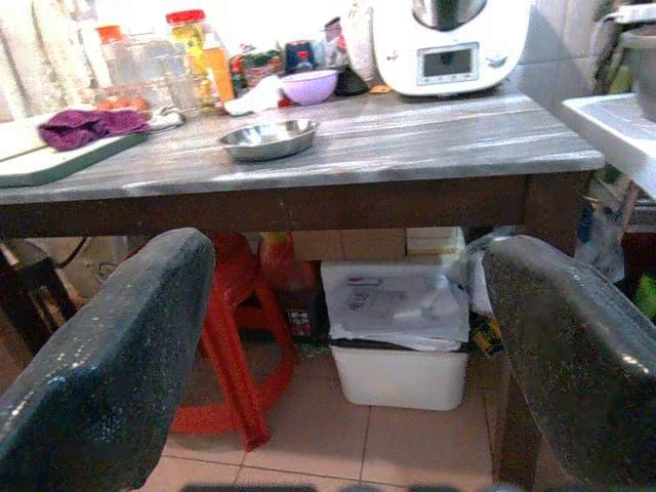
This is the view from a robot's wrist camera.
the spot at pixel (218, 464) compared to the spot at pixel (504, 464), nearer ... The spot at pixel (504, 464).
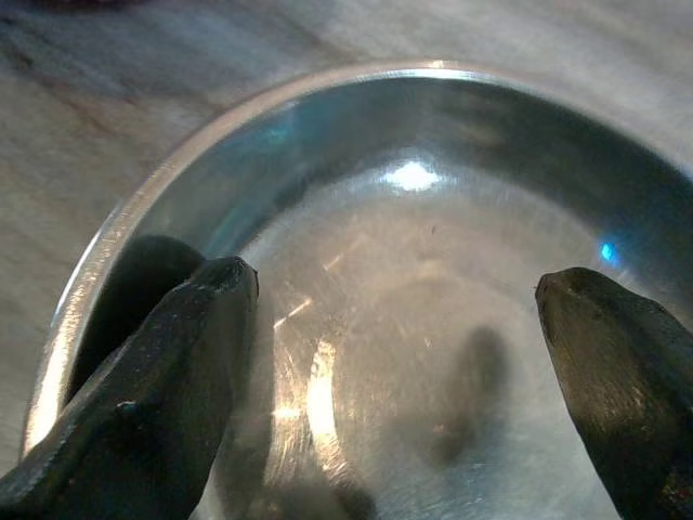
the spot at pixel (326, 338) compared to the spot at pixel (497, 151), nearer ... The spot at pixel (326, 338).
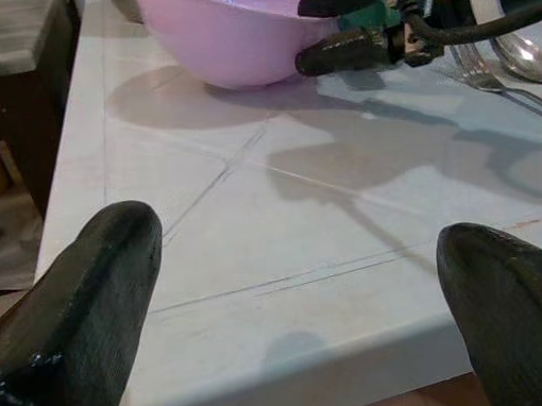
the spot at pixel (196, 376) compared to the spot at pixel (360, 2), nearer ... The spot at pixel (196, 376).
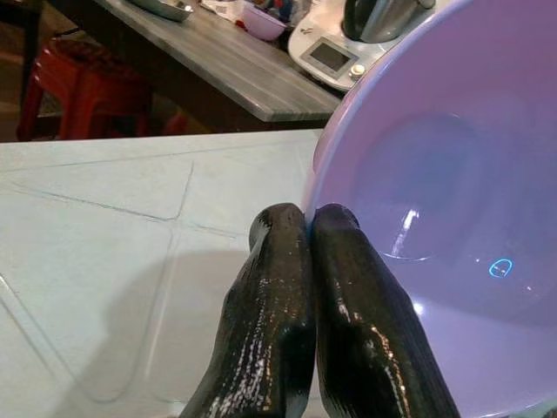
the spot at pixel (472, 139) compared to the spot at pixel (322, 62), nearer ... The spot at pixel (472, 139).
